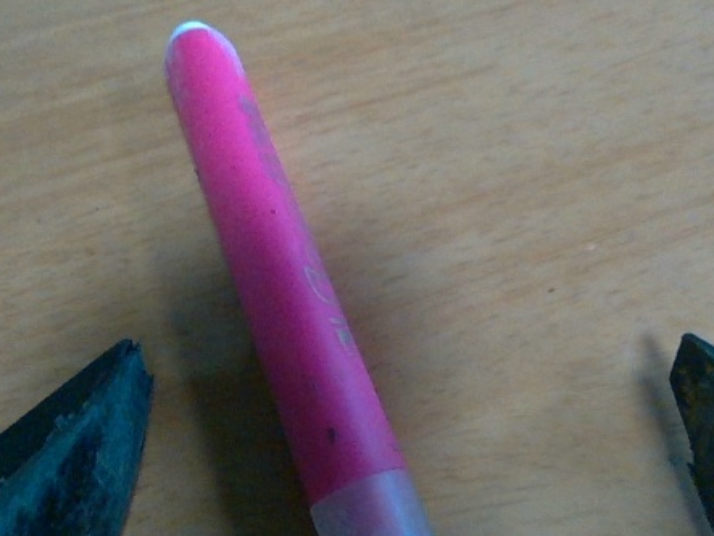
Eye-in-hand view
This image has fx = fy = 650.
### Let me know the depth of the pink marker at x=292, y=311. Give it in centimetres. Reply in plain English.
The camera is separated from the pink marker at x=292, y=311 by 9.9 cm.

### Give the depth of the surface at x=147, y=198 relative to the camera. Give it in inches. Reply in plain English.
The range from the camera to the surface at x=147, y=198 is 5.1 in.

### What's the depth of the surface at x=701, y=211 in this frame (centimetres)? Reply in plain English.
From the lens, the surface at x=701, y=211 is about 12.8 cm away.

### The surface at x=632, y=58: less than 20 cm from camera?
yes

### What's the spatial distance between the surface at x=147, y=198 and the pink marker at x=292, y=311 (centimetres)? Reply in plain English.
The distance of the surface at x=147, y=198 from the pink marker at x=292, y=311 is about 5.0 cm.

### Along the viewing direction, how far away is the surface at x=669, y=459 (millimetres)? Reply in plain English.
Looking through the camera, the surface at x=669, y=459 is about 106 mm away.

